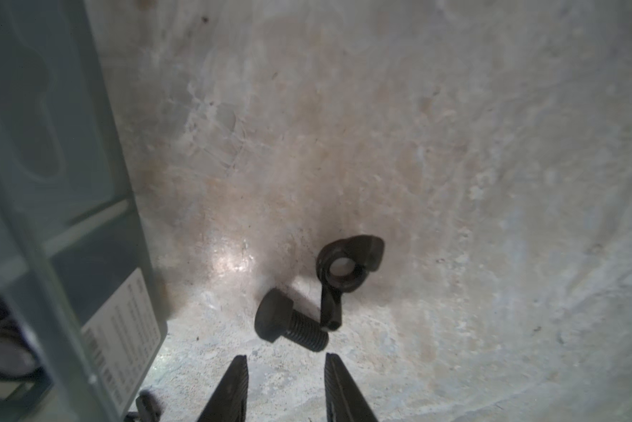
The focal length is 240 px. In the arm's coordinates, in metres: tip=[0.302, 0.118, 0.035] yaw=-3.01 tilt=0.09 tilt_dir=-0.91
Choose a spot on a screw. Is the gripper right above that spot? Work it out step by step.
Screw: at (288, 328)
Where the gripper would land: (291, 337)
Offset right in the picture ~ -0.001 m
Offset up in the picture ~ 0.006 m
Picture right, in the arm's axes = (cos(yaw), sin(yaw)) = (cos(-3.01), sin(-3.01)) = (-0.991, -0.131)
Picture up, in the arm's axes = (-sin(yaw), cos(yaw)) = (0.131, -0.991)
Move = offset right * picture right + offset up * picture up = -0.001 * (-0.991, -0.131) + 0.006 * (0.131, -0.991) = (0.002, -0.006) m
Target = tip + move = (0.302, 0.118) + (0.002, -0.006) = (0.304, 0.112) m
Distance to move = sqrt(0.002**2 + (-0.006)**2) = 0.006 m
Lined up (within 0.02 m)? 0.006 < 0.02, so yes
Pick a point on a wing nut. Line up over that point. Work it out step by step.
Wing nut: at (344, 272)
Where the gripper would land: (291, 337)
Offset right in the picture ~ 0.022 m
Offset up in the picture ~ 0.027 m
Picture right, in the arm's axes = (cos(yaw), sin(yaw)) = (cos(-3.01), sin(-3.01)) = (-0.991, -0.131)
Picture up, in the arm's axes = (-sin(yaw), cos(yaw)) = (0.131, -0.991)
Move = offset right * picture right + offset up * picture up = 0.022 * (-0.991, -0.131) + 0.027 * (0.131, -0.991) = (-0.018, -0.030) m
Target = tip + move = (0.302, 0.118) + (-0.018, -0.030) = (0.284, 0.088) m
Distance to move = sqrt((-0.018)**2 + (-0.030)**2) = 0.035 m
Lined up before the move (within 0.02 m)? 0.035 >= 0.02, so no
